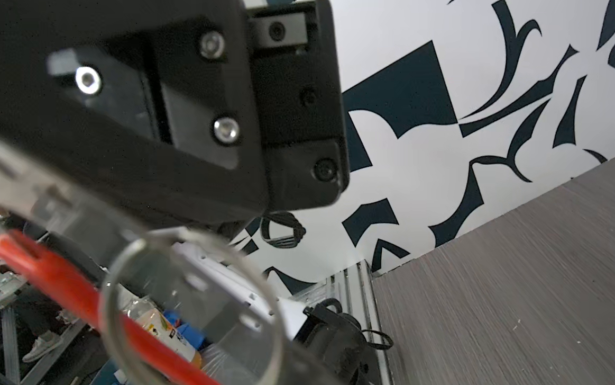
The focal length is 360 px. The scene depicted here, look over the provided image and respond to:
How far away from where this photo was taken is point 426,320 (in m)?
0.484

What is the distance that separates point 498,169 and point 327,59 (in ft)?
2.030

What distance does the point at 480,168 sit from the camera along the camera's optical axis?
0.629 meters

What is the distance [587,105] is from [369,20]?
1.338 ft

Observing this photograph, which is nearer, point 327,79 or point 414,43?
point 327,79

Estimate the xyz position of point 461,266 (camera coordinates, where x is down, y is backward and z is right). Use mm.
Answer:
(112, -532, 246)

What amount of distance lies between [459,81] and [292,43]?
552mm

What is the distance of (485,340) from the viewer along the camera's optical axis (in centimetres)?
40.3

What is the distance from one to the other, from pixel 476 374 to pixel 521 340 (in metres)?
0.066

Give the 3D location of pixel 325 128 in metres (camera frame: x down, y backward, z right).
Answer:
(-0.019, -0.118, 0.006)

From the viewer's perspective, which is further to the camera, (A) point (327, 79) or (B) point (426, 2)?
(B) point (426, 2)

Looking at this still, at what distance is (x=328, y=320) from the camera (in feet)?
1.233

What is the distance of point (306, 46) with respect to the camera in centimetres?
11.5

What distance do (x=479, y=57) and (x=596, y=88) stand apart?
0.220 m

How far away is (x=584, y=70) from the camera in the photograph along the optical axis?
1.857 feet

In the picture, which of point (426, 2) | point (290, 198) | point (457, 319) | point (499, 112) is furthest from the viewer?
point (499, 112)

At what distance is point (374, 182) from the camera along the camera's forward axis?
645 millimetres

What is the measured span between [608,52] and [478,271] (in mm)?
413

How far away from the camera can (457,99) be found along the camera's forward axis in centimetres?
59.3

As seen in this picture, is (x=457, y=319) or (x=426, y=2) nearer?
(x=457, y=319)

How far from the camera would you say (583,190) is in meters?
0.519

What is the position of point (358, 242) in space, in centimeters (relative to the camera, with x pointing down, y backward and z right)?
(9.4, -68.4, 10.2)

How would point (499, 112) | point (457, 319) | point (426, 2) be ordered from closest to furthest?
1. point (457, 319)
2. point (426, 2)
3. point (499, 112)
